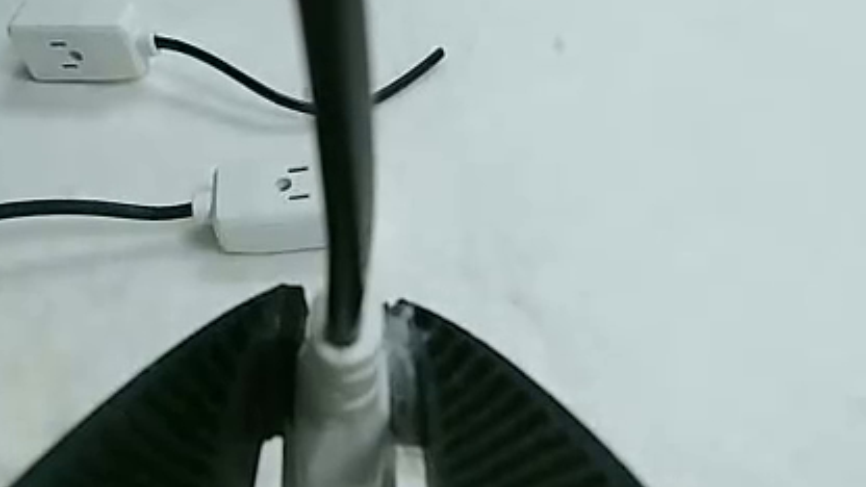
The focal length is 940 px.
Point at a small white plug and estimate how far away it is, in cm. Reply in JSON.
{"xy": [261, 207], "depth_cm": 31.3}
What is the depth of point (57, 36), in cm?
36.5
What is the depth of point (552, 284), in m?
0.307
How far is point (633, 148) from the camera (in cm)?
34.2
